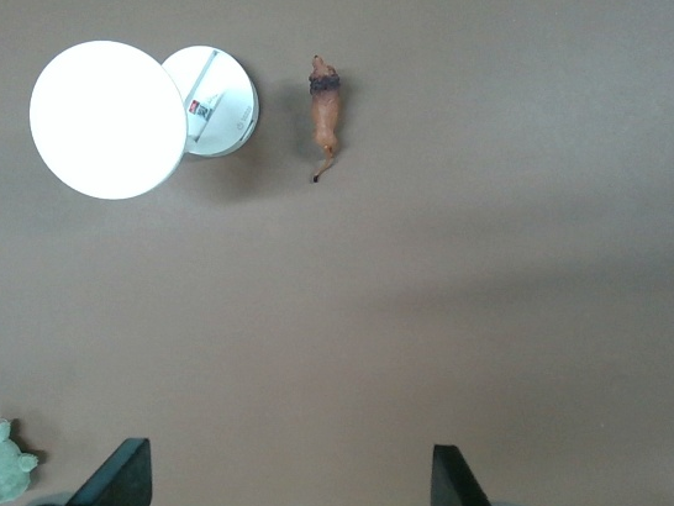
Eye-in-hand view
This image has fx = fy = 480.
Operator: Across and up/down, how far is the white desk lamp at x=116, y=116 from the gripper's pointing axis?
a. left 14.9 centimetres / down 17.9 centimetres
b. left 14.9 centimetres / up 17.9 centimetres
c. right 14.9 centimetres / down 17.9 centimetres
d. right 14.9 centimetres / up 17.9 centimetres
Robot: b. left 14.9 centimetres / up 17.9 centimetres
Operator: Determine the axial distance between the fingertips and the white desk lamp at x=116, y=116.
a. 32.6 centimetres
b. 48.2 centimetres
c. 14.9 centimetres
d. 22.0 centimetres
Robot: d. 22.0 centimetres
